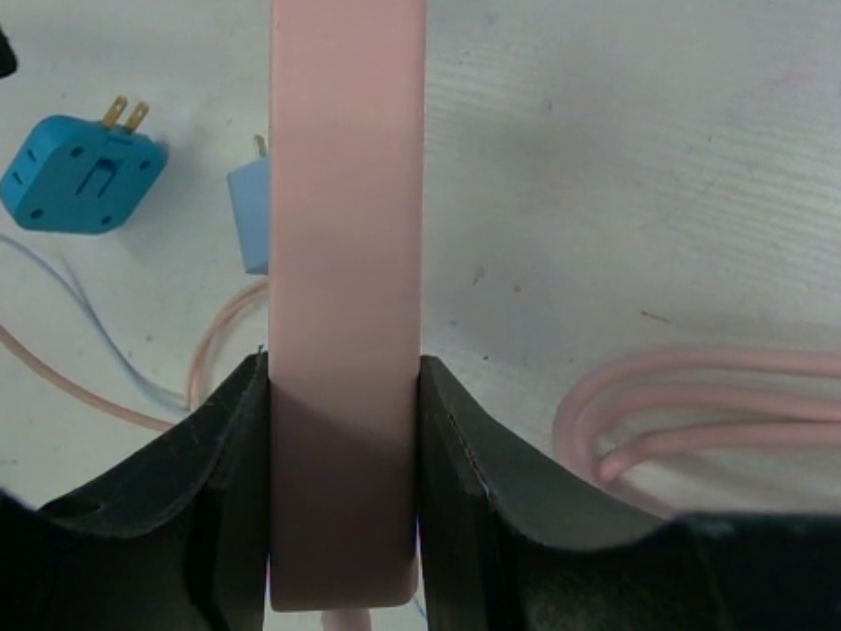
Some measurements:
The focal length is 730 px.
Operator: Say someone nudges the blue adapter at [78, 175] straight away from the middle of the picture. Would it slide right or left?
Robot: Left
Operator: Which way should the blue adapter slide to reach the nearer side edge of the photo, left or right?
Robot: Left
